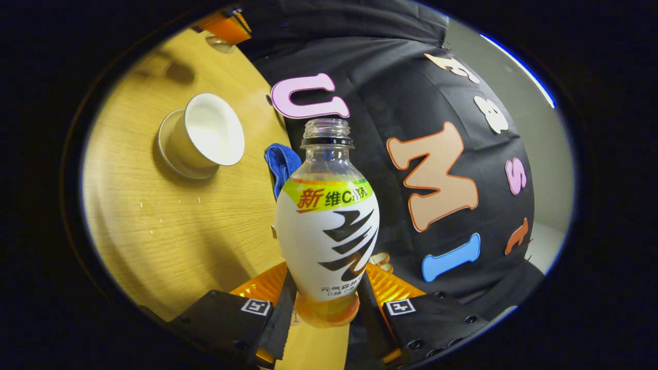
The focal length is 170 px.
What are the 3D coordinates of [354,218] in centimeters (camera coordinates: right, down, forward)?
(1.2, 1.6, 7.9)

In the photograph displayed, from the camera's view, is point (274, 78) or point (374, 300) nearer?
point (374, 300)

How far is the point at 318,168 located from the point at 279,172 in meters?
0.349

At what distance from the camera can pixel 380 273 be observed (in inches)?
4.28

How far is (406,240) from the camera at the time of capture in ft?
1.868

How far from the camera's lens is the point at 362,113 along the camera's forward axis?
0.632 m

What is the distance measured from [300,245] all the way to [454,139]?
0.700 meters

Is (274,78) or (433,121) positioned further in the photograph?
(274,78)

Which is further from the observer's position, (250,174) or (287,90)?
(287,90)

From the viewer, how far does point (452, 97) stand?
50.5cm

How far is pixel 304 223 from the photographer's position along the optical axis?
0.077 metres

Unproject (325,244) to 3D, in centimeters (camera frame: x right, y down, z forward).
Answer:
(-0.2, 3.1, 7.7)

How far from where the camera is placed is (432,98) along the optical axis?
53.1cm

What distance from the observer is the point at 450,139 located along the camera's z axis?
491 millimetres

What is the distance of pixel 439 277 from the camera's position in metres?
0.501

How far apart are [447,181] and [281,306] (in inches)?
25.95

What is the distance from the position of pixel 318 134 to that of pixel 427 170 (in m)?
0.574
